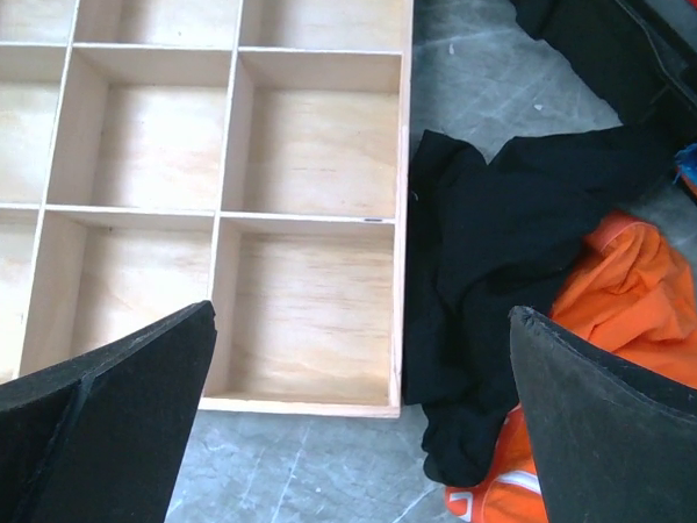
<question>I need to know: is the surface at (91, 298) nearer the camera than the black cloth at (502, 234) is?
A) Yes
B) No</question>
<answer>B</answer>
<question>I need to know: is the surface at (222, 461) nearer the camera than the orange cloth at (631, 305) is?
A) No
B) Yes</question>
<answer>A</answer>
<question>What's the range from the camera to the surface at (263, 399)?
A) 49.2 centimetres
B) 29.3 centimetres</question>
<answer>B</answer>
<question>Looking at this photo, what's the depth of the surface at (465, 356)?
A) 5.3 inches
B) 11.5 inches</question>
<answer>B</answer>
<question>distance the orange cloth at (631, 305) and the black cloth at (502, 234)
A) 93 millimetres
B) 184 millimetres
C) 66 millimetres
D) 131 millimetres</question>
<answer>A</answer>
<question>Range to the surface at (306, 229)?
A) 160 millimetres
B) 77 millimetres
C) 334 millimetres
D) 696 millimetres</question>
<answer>C</answer>
